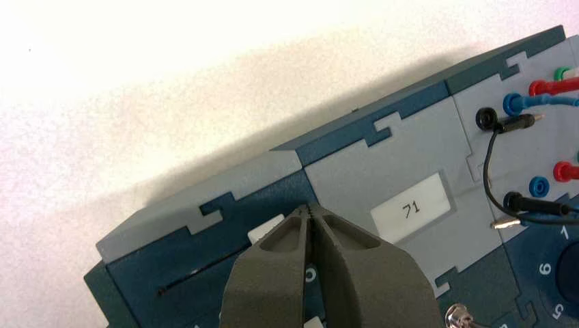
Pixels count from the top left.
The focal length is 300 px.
Question: how far is pixel (323, 161) from the white label at pixel (411, 208) in real life
No need to be exact.
Answer: roughly 60 mm

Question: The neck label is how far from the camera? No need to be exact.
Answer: The camera can't see the neck label from here.

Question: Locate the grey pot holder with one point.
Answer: I don't see the grey pot holder anywhere in the frame.

Question: how much deeper in the frame is pixel (353, 31) than pixel (373, 165)
No need to be exact.
Answer: roughly 85 mm

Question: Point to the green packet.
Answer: The camera can't see the green packet from here.

Question: Does pixel (457, 294) or pixel (441, 26) sit farther from the camera?
Answer: pixel (441, 26)

